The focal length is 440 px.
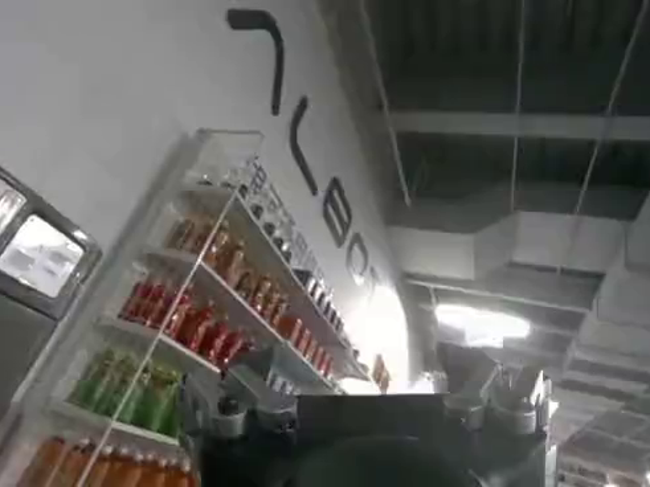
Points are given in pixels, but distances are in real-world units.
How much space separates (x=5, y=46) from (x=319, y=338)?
251.4cm

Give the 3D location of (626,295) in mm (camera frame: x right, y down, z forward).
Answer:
(3270, 565, 4593)

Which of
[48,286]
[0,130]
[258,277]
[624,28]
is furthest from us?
[624,28]

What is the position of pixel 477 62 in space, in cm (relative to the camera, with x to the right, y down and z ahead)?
(136.1, -160.8, 388.1)

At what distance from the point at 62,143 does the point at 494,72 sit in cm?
345.8

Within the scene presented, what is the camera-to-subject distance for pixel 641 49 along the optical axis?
3.299m

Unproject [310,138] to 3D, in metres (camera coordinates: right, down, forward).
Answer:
(-0.099, -0.737, 3.106)

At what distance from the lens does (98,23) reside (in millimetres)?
1514

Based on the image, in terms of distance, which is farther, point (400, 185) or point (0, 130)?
point (400, 185)

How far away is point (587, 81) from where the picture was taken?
3.336 meters

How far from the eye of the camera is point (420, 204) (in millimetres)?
5125

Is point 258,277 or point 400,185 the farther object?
point 400,185

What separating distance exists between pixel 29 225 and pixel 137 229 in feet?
4.096

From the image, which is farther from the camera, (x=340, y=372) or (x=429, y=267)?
(x=429, y=267)

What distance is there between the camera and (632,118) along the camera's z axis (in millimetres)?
3060

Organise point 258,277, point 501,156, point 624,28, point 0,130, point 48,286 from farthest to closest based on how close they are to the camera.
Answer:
point 501,156, point 624,28, point 258,277, point 0,130, point 48,286

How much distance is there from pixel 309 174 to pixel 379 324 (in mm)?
2934

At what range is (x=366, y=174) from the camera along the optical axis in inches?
168.88

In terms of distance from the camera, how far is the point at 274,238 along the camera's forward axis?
2182 millimetres

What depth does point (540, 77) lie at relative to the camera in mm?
3525

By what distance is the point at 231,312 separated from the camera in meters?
2.126

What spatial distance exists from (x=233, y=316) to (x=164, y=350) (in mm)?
510

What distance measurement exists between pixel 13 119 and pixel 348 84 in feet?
8.796
